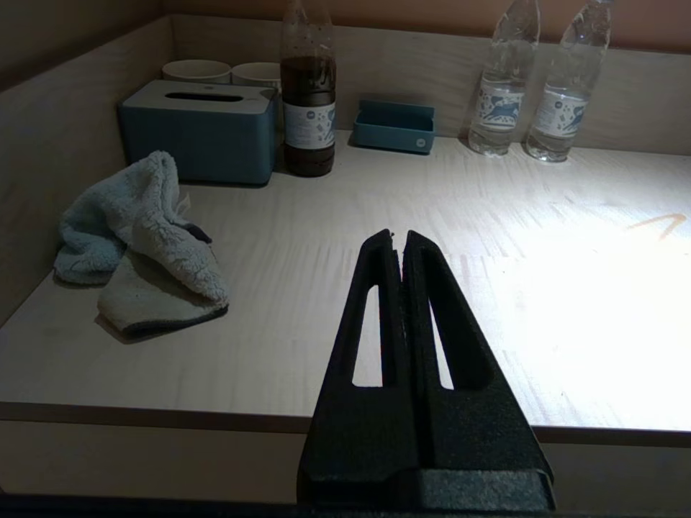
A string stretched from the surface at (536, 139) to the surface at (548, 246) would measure 25.9 cm.
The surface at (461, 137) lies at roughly 74.2 cm from the camera.
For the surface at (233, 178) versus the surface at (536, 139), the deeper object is the surface at (536, 139).
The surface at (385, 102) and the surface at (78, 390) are 56.7 cm apart.
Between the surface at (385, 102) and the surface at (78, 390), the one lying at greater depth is the surface at (385, 102).
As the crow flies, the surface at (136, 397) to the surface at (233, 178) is 30.8 cm.
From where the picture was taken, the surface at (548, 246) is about 50.3 cm away.
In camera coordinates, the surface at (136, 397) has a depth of 31.2 cm.
